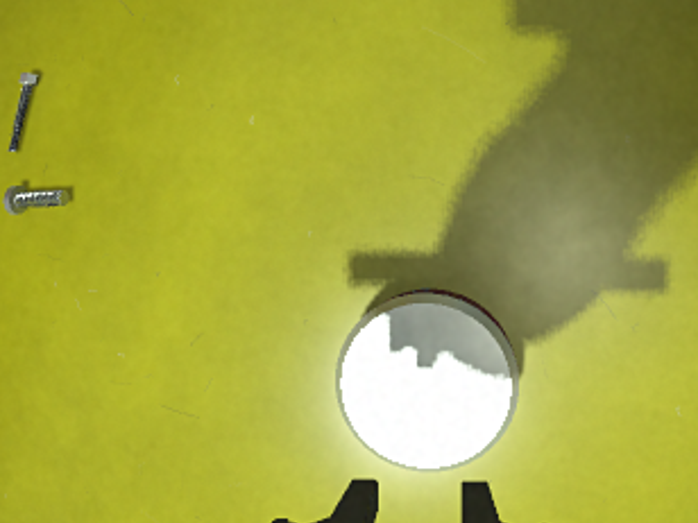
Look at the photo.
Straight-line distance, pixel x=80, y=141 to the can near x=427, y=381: 25.8 centimetres.
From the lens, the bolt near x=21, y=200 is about 31.6 centimetres away.
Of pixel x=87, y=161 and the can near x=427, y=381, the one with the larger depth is pixel x=87, y=161.
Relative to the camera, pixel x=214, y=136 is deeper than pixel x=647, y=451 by 5.0 centimetres.
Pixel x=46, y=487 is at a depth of 33.8 centimetres.
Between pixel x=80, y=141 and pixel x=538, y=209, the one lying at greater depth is pixel x=80, y=141.
